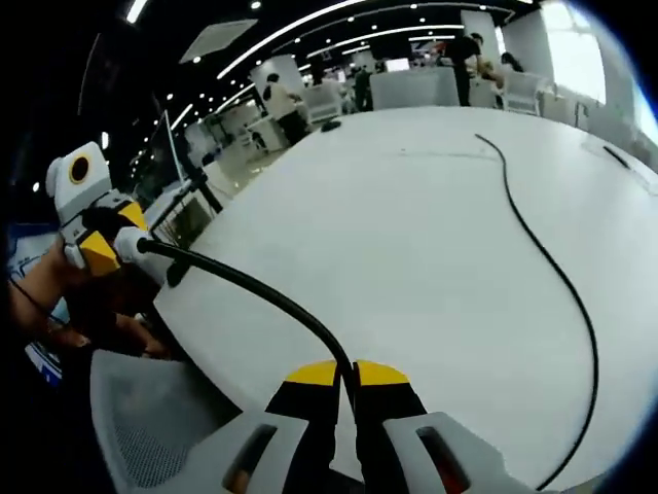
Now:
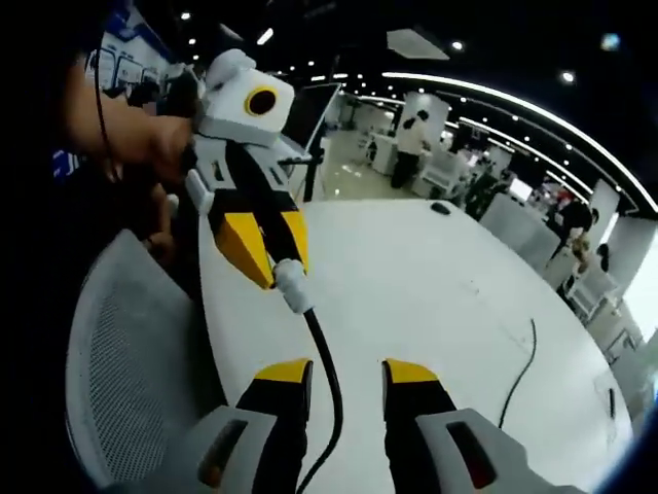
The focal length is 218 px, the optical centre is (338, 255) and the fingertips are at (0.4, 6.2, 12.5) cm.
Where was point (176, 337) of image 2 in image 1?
[187, 399]
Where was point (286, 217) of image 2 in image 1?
[122, 212]
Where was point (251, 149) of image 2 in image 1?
[97, 200]
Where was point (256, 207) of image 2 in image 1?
[99, 225]
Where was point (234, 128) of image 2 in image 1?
[76, 201]
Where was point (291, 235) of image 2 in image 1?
[124, 215]
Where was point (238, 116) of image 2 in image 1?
[73, 192]
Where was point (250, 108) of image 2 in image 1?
[76, 180]
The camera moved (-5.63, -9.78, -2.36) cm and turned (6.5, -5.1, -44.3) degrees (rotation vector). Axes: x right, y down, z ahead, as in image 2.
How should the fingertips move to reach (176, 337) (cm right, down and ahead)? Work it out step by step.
Same point in image 1: (187, 399)
Lens distortion: too large to triangulate
Depth: about 23.3 cm
Right of the camera: about -23.3 cm
Down from the camera: about 11.8 cm
From the fingertips = (right, down, depth) - fingertips = (-23.3, 11.8, 23.3) - (0.4, 6.2, 12.5) = (-23.7, 5.6, 10.8) cm
Between the fingers? no
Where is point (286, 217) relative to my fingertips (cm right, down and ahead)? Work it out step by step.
Same point in image 1: (122, 212)
Lens distortion: too large to triangulate
Depth: about 14.4 cm
Right of the camera = (x - centre x) * depth / focal length = (286 - 338) * 14.4 / 218 = -3.4 cm
Down from the camera = (y - centre y) * depth / focal length = (217 - 255) * 14.4 / 218 = -2.5 cm
From the fingertips = (right, down, depth) - fingertips = (-3.4, -2.5, 14.4) - (0.4, 6.2, 12.5) = (-3.8, -8.7, 1.9) cm
Between the fingers? no
